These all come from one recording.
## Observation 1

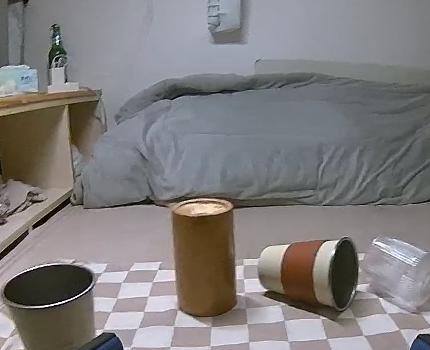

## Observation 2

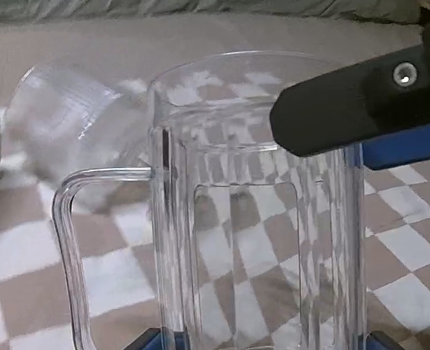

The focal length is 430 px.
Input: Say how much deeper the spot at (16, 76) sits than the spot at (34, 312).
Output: 0.40 meters
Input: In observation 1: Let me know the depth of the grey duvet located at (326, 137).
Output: 1.22 meters
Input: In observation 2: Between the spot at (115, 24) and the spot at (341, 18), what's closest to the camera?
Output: the spot at (115, 24)
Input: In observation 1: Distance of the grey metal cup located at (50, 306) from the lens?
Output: 0.30 meters
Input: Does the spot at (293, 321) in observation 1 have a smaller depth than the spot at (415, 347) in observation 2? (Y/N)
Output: N
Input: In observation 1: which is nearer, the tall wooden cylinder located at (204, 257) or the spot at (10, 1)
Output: the tall wooden cylinder located at (204, 257)
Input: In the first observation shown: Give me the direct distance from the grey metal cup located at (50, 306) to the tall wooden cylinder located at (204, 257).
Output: 0.20 meters
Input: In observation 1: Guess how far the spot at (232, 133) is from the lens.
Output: 1.22 meters
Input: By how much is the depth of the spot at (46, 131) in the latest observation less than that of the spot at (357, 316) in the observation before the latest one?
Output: 0.20 meters
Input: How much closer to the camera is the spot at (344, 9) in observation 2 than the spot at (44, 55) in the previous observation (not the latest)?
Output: 0.35 meters
